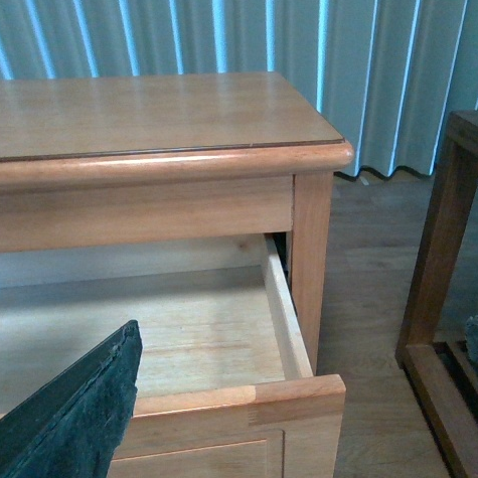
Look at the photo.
From the tips of the fingers, how far forward along the approach axis is the drawer at <231, 402>?

3.3 in

by how far is the drawer at <231, 402> above or below the gripper axis in the wrist cam image

Down by 5.3 in

How far across, left or right, is the drawer at <231, 402> from the jaws?

Left by 1.1 in

